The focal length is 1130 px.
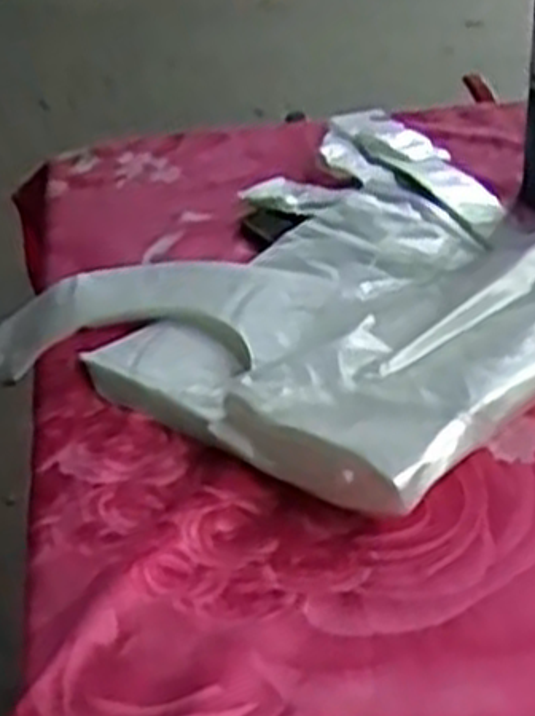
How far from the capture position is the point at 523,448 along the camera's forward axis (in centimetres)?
66.1

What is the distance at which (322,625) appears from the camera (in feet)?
1.824

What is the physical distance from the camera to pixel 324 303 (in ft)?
2.529

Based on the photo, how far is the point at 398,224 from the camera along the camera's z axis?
0.857 m

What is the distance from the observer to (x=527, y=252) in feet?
2.425

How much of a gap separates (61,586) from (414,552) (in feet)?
0.630

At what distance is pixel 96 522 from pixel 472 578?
21.3cm

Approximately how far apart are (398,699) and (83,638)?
0.161m

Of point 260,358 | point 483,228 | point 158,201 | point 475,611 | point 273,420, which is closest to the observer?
point 475,611

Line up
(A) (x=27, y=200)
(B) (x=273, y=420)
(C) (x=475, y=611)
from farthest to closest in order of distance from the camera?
(A) (x=27, y=200) > (B) (x=273, y=420) > (C) (x=475, y=611)

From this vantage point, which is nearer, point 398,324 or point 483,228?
point 398,324

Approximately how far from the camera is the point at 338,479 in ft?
2.009

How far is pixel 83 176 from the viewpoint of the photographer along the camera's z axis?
100.7cm

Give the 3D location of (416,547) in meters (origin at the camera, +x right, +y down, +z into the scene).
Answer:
(0.080, 0.102, 0.601)

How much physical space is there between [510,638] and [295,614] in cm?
10.7

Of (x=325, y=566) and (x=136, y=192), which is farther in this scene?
(x=136, y=192)

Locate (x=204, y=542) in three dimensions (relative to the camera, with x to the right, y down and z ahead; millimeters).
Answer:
(-34, 100, 612)

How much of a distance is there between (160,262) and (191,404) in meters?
0.193

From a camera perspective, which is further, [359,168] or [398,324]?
[359,168]

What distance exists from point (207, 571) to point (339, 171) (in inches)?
18.23

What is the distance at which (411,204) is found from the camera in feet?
2.869

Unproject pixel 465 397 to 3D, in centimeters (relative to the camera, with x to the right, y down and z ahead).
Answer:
(10.9, 2.2, 62.4)

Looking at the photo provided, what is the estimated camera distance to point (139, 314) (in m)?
0.806
